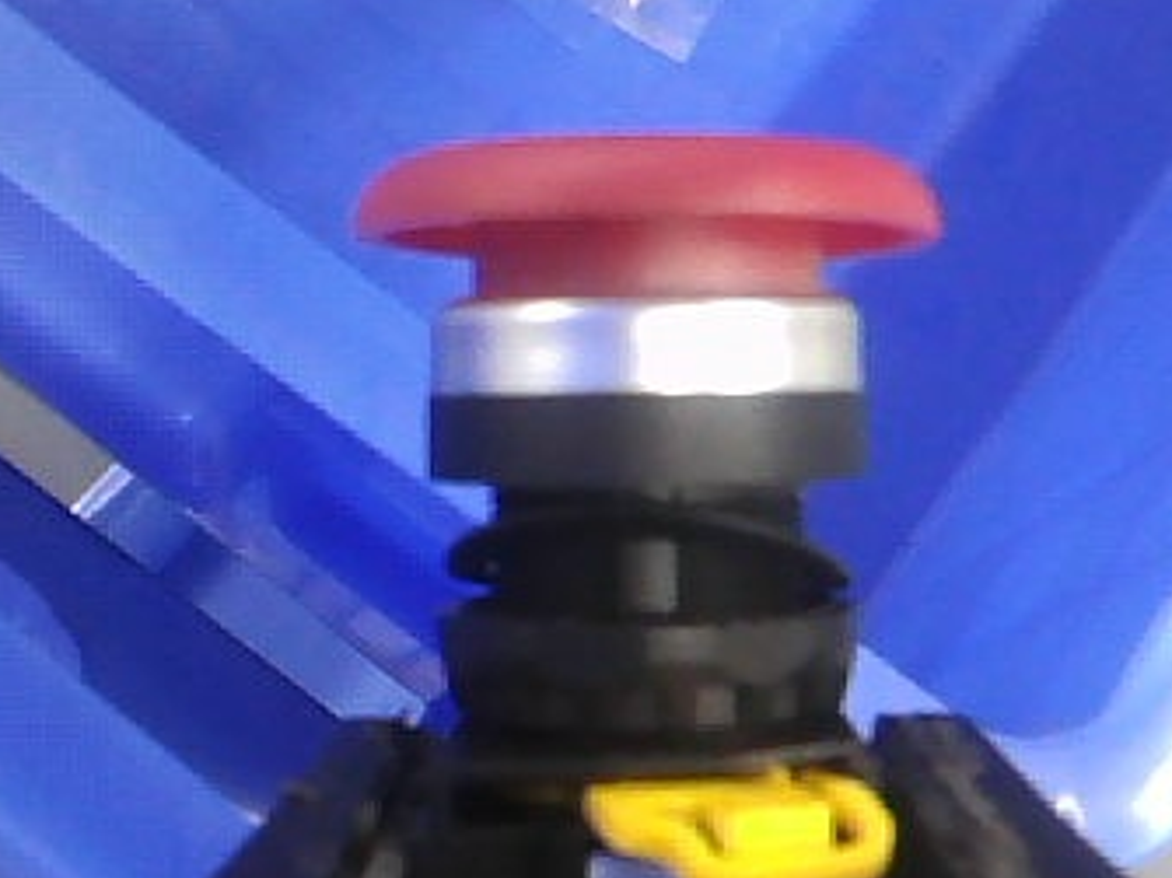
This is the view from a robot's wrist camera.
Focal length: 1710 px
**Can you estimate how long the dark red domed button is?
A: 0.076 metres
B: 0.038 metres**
B

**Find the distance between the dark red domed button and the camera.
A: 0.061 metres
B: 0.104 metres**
B

